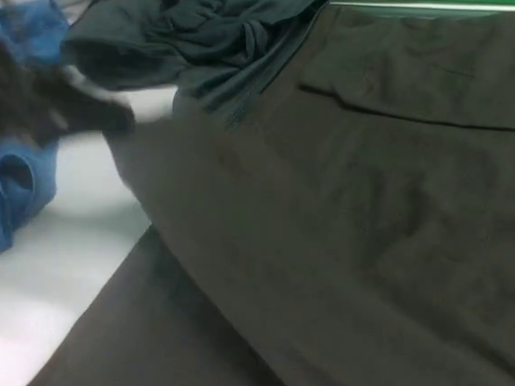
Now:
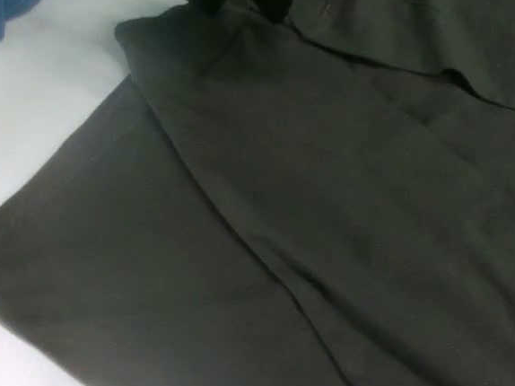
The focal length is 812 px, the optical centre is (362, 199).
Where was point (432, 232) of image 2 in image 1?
[435, 332]
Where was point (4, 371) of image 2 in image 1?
out of view
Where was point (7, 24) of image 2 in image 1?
[15, 234]
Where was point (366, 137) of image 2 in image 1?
[358, 259]
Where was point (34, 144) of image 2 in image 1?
[47, 332]
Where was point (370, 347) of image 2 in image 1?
out of view
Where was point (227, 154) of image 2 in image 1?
[229, 301]
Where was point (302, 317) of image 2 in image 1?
out of view
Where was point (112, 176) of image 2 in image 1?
[122, 344]
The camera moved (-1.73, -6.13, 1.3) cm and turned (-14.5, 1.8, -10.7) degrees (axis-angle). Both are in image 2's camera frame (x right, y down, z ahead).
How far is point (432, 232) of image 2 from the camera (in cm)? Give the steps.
Same point in image 1: (435, 332)
Lens distortion: small
With the camera's turn undone = (435, 332) rotated by (14.5, -1.8, 10.7) degrees = (402, 135)
Parallax in y = 135 - 232 = -97 px
Pixels from centre = 135 - 199 = -64 px
Depth = (focal length · move down - pixels from centre · move ahead) / parallax = (812 · (-6.13) - (-64) · 1.3) / (-97) = (-4977.56 - (-83.2)) / (-97) = -4894.36 / (-97) = 50.5 cm
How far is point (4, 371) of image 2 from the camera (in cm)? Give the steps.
Same point in image 1: out of view, so can't triangulate
Depth ≈ 49.5 cm
